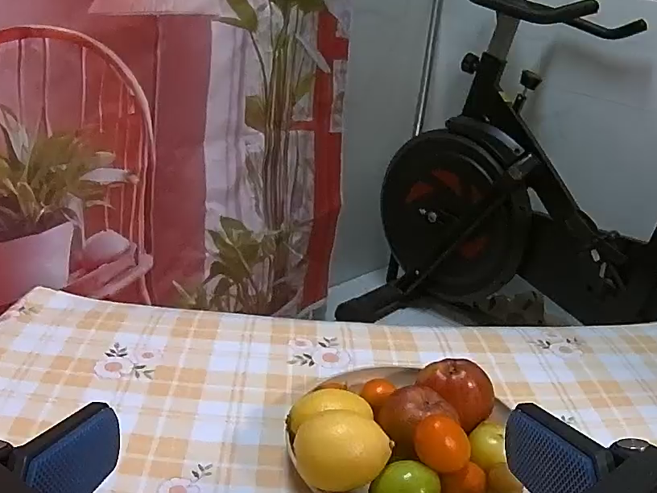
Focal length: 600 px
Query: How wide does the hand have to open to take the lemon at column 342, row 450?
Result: approx. 6.1 cm
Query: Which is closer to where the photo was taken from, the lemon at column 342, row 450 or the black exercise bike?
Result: the lemon
